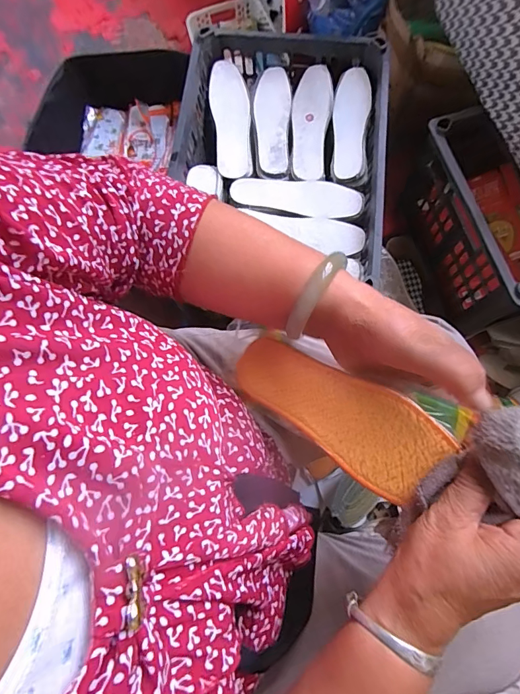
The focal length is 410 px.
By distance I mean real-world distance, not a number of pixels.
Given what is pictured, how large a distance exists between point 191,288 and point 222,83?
615 mm

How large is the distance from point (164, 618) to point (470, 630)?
27.3 centimetres

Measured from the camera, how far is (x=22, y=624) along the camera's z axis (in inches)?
6.43

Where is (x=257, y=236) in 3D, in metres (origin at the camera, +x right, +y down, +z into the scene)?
(-0.002, -0.084, 0.304)

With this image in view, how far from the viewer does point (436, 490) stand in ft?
0.874

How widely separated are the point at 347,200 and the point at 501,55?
0.286 m

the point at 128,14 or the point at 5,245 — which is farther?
the point at 128,14

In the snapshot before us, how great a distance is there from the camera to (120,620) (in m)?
0.178

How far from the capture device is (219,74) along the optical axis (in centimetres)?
74.7

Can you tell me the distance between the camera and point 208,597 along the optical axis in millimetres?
225

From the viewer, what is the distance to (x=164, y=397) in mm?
252

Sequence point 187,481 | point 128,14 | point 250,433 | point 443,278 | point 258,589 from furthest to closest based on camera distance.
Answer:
1. point 128,14
2. point 443,278
3. point 250,433
4. point 258,589
5. point 187,481

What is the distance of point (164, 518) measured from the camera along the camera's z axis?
224 mm

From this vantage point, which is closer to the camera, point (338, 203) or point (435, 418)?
point (435, 418)

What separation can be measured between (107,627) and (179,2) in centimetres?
149.5

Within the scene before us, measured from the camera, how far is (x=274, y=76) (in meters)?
0.748

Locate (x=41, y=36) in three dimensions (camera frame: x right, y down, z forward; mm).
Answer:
(-637, -910, 1178)

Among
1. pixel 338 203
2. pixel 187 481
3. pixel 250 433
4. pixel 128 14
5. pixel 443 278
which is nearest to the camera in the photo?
pixel 187 481

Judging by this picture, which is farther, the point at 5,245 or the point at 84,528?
the point at 5,245

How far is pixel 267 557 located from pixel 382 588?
0.073 m

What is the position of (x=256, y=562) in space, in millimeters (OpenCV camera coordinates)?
(-2, 134, 259)

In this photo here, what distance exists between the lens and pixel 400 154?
2.829 ft

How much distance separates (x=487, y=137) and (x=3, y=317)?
2.759ft
